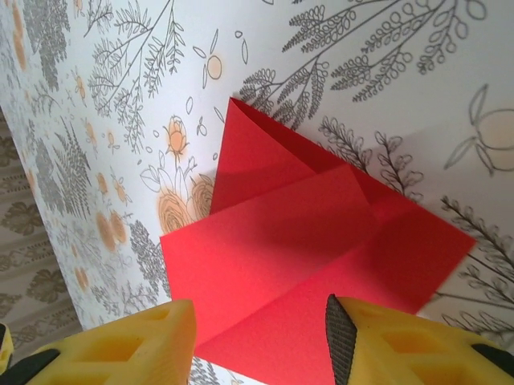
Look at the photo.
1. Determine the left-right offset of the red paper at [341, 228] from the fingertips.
2.3 centimetres to the right
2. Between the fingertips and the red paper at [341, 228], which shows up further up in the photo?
the red paper at [341, 228]
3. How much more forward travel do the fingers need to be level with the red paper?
0.8 centimetres
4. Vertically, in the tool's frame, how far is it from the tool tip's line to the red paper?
2.4 centimetres up
